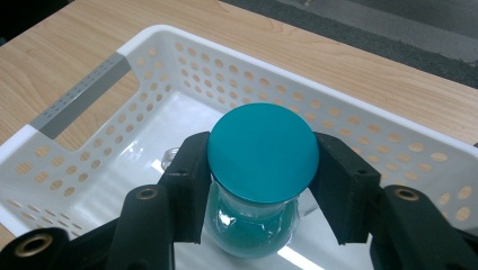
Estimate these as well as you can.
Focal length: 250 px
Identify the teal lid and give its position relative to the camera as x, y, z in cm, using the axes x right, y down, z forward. (0.9, 0.5, 8.6)
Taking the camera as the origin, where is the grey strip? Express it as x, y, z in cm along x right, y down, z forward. (-11.8, -1.9, 17.0)
